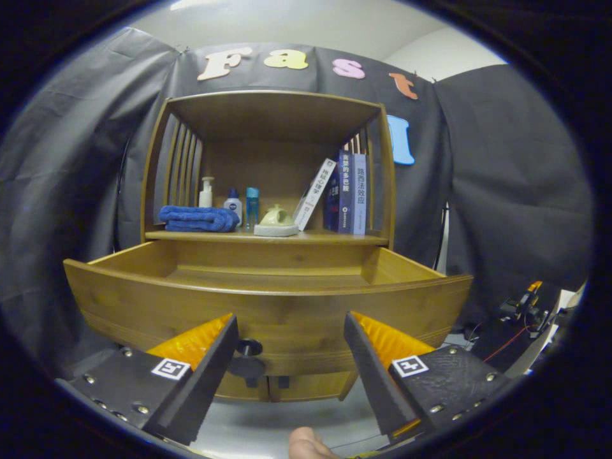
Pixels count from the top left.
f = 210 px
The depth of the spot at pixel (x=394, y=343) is 3.7 inches.
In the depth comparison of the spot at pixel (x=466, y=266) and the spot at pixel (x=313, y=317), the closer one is the spot at pixel (x=313, y=317).
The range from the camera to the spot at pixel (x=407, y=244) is 36.1 inches.
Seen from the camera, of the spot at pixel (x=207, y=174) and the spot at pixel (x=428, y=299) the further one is the spot at pixel (x=207, y=174).
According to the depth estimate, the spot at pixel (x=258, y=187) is 28.3 inches from the camera.
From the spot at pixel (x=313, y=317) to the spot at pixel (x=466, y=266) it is 46.7 inches.
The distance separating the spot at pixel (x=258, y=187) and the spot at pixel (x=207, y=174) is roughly 8.0 inches.
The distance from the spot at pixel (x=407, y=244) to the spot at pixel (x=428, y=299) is 32.3 inches.
